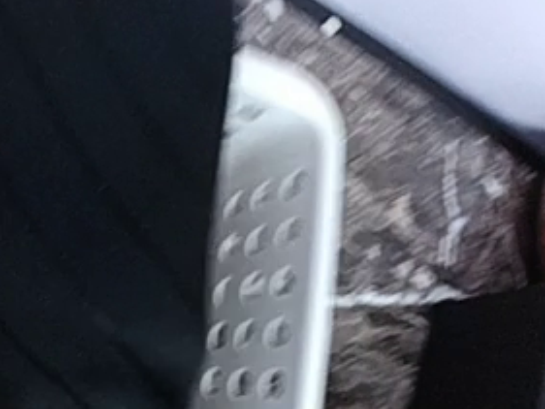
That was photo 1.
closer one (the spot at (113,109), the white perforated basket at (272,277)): the spot at (113,109)
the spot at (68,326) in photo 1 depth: 13.8 cm
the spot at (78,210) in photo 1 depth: 13.9 cm
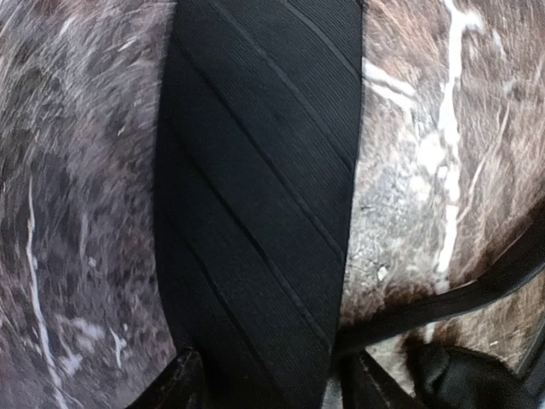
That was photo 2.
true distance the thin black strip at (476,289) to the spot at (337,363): 6.0 cm
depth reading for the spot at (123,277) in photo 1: 14.3 cm
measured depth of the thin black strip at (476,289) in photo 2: 8.8 cm
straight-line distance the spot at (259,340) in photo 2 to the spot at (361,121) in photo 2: 8.0 cm
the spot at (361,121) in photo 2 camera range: 8.9 cm
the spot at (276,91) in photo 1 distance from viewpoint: 18.3 cm
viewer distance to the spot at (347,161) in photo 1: 30.3 cm
